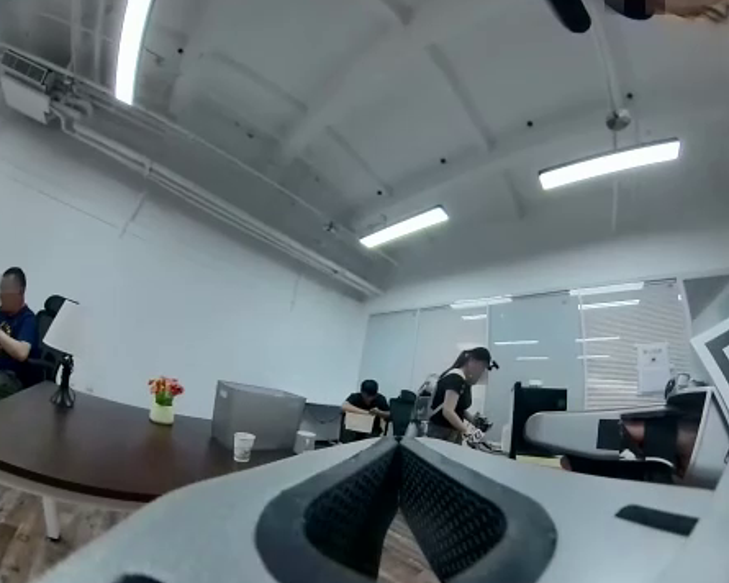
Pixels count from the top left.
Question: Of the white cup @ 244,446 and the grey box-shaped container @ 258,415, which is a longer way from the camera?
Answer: the grey box-shaped container

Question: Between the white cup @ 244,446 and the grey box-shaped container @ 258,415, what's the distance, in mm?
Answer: 154 mm

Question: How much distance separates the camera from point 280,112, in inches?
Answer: 102.5 in

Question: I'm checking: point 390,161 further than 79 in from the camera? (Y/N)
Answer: Y

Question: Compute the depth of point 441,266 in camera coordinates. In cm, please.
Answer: 367.8 cm

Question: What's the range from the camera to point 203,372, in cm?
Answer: 274.8 cm

